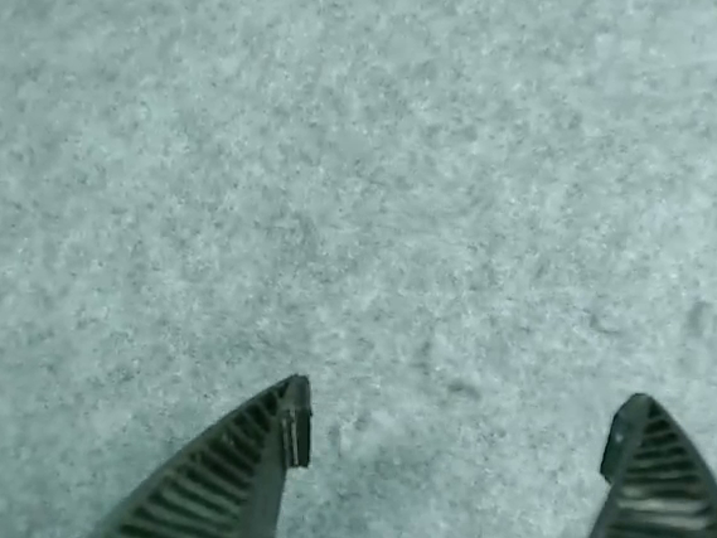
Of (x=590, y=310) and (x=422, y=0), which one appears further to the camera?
(x=422, y=0)

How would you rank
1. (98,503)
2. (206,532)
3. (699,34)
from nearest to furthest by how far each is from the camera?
(206,532)
(98,503)
(699,34)

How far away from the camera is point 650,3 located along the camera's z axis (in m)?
0.210

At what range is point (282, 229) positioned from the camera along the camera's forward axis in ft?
0.639

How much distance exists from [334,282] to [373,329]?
2.0 centimetres

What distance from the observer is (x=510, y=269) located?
0.189 m

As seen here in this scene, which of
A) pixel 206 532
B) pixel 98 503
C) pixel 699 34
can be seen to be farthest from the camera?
pixel 699 34

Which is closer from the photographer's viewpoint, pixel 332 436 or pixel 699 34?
pixel 332 436

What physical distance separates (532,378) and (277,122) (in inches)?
4.90

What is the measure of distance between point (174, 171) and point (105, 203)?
2.7 centimetres

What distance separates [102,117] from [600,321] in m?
0.189

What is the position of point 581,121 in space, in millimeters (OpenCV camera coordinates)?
(78, -52, 201)

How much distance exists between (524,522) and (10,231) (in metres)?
0.197

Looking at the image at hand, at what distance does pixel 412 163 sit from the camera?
0.200m

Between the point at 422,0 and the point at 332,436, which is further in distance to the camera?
the point at 422,0

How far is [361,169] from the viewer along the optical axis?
0.655 feet

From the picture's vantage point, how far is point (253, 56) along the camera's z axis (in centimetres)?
21.4

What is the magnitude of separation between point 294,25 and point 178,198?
3.11 inches

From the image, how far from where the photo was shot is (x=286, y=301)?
7.40 inches

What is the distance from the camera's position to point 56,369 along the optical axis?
18.6 centimetres

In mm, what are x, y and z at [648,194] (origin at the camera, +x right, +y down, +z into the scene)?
(98, -25, 193)

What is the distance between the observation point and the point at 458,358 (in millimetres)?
183

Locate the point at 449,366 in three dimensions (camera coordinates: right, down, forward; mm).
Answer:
(29, 31, 182)
